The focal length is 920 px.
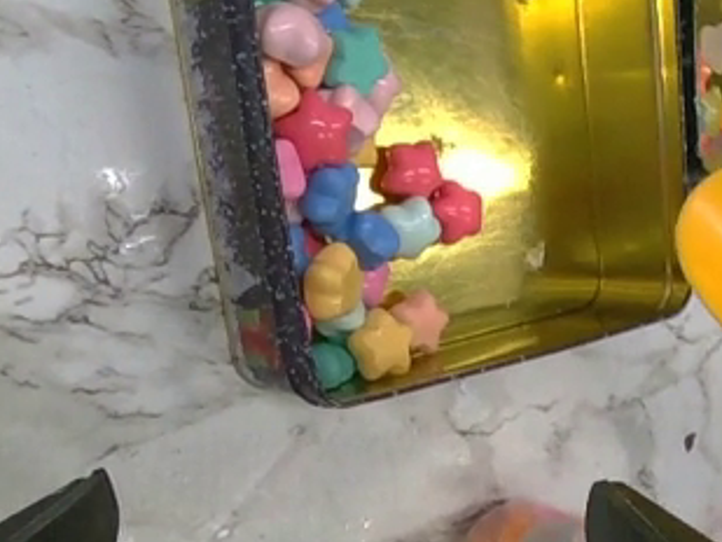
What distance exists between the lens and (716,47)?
0.421 meters

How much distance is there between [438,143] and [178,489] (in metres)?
0.157

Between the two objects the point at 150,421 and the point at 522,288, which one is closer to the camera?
the point at 150,421

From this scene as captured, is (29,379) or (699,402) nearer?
(29,379)

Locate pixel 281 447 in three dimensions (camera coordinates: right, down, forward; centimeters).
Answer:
(-2.8, 6.2, 32.0)

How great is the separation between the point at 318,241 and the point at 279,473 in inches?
3.31

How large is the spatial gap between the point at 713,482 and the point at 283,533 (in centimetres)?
23.9

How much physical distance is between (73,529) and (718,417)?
1.275 ft

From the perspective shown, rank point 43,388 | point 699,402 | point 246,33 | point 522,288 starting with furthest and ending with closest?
point 699,402 > point 522,288 > point 43,388 > point 246,33

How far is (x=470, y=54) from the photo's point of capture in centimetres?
35.6

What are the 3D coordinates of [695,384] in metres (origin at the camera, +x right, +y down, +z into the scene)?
(0.162, 0.055, 0.435)

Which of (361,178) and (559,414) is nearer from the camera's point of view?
(361,178)

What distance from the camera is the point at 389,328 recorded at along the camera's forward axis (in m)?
0.302

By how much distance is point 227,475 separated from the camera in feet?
1.019

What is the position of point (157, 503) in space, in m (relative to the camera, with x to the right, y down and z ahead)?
(-0.067, 0.077, 0.298)

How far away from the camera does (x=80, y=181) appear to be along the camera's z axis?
286 millimetres

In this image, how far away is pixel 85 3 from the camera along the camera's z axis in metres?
0.287

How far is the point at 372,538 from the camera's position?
1.119 ft

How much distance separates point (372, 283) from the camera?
1.031 ft

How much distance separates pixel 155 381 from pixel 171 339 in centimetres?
1.5

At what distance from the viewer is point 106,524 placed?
5.53 inches

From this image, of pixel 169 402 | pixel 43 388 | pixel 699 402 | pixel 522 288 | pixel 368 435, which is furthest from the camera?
pixel 699 402

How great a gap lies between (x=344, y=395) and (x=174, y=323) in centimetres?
6.1
